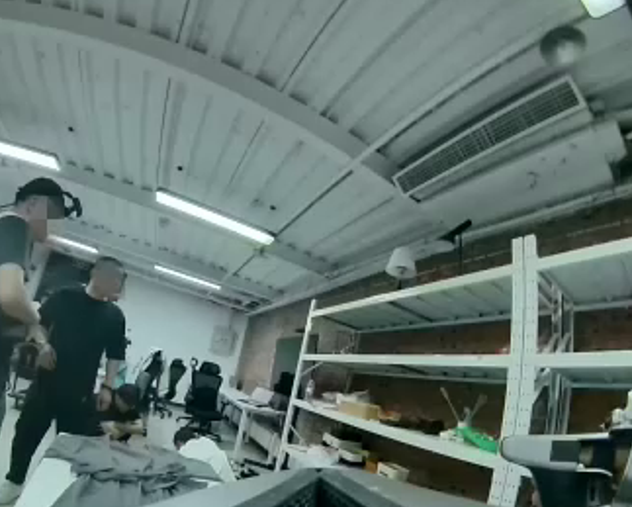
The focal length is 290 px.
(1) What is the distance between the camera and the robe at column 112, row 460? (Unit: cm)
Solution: About 67.4 cm
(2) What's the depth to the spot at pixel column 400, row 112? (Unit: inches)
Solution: About 75.2 in
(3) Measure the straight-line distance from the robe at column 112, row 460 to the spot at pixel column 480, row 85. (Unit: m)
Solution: About 2.451 m
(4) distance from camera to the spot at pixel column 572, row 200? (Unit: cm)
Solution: About 162.4 cm
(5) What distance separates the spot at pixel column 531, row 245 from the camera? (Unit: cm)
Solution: About 120.3 cm
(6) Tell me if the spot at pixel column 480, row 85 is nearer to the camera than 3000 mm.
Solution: Yes
